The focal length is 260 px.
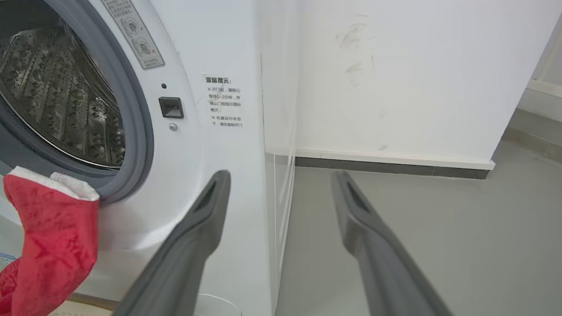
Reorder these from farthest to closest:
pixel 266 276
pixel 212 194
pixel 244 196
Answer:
pixel 266 276 → pixel 244 196 → pixel 212 194

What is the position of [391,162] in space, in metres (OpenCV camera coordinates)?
(0.383, 0.013, 0.905)

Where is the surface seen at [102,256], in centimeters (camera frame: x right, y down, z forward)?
(-30.1, 16.6, 41.7)

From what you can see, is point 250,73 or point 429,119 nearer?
point 250,73

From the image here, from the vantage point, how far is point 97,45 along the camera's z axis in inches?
9.24

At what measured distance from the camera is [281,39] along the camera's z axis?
31.6 cm

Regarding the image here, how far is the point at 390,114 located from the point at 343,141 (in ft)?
0.57

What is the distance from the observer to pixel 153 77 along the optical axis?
0.817ft

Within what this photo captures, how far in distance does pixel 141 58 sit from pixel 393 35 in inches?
27.00

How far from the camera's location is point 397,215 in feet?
2.55

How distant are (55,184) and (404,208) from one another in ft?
2.76

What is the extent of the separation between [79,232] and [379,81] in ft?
2.60

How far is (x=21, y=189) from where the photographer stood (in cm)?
32.0

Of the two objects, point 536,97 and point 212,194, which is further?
point 536,97

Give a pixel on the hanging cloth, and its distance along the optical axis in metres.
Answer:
[50, 239], 0.337 metres

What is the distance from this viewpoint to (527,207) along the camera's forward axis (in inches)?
31.10

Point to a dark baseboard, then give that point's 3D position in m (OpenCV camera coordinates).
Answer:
(387, 166), at (0.382, 0.031, 0.928)

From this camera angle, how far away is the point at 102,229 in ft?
1.33

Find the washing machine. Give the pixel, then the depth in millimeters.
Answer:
(226, 57), 210 millimeters

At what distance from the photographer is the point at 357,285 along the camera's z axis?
1.961 feet
